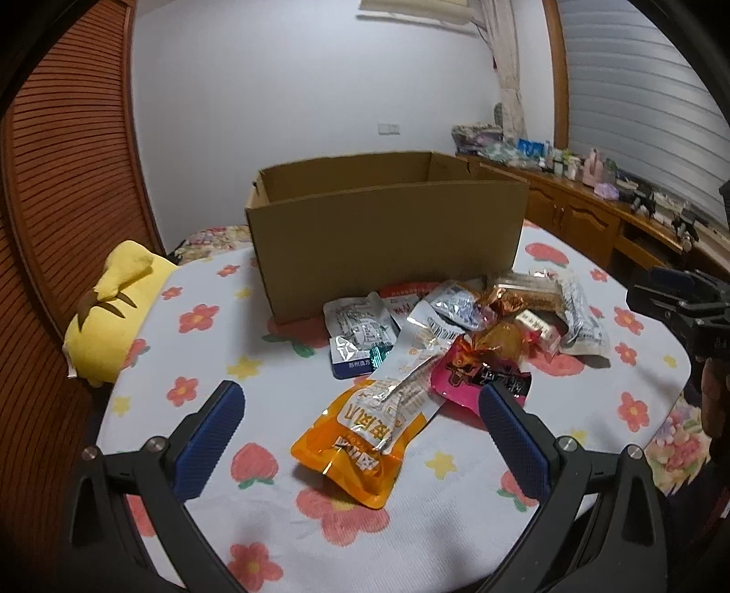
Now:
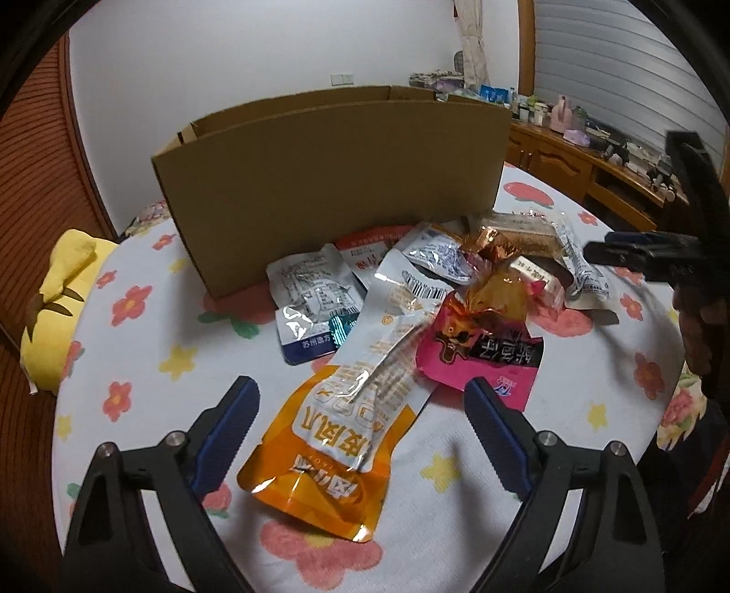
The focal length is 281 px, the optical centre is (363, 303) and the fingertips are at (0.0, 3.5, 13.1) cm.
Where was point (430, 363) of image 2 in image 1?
[441, 384]
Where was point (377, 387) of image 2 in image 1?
[401, 396]
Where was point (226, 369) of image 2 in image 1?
[284, 378]
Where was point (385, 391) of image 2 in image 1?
[406, 399]
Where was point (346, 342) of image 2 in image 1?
[382, 365]
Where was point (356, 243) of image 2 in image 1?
[395, 294]
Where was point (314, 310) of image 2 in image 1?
[359, 341]
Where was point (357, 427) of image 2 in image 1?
[384, 419]
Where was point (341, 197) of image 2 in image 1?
[387, 257]
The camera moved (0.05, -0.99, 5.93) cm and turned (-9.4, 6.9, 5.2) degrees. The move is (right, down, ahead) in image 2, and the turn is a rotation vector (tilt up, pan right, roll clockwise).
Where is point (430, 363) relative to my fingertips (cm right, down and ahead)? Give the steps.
Match in image 1: (441, 384)
Lens distortion: too large to triangulate
Depth: about 14.0 cm
Right of the camera: about 3.5 cm
Down from the camera: about 3.1 cm
From the fingertips = (right, down, depth) - fingertips = (3.5, 3.1, 14.0) - (0.0, 3.5, 13.1) = (3.5, -0.4, 0.9) cm
Between the fingers? maybe
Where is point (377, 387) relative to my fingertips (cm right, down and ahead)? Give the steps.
Match in image 1: (401, 396)
Lens distortion: small
Without the rotation = (401, 396) rotated by (9.4, -6.9, -5.2) degrees = (372, 344)
Parallax in y = 344 - 387 = -43 px
Pixels from centre = 344 - 303 = 41 px
Depth = (focal length * move down - pixels from centre * move ahead) / parallax = (281 * (-0.99) - 41 * 5.93) / (-43) = (-278.19 - 243.13) / (-43) = -521.32 / (-43) = 12.1 cm
Right of the camera = (x - centre x) * depth / focal length = (377 - 363) * 12.1 / 281 = 0.6 cm
Down from the camera = (y - centre y) * depth / focal length = (387 - 303) * 12.1 / 281 = 3.6 cm
From the fingertips = (right, down, depth) - fingertips = (0.6, 3.6, 12.1) - (0.0, 3.5, 13.1) = (0.6, 0.1, -1.0) cm
Between the fingers? yes
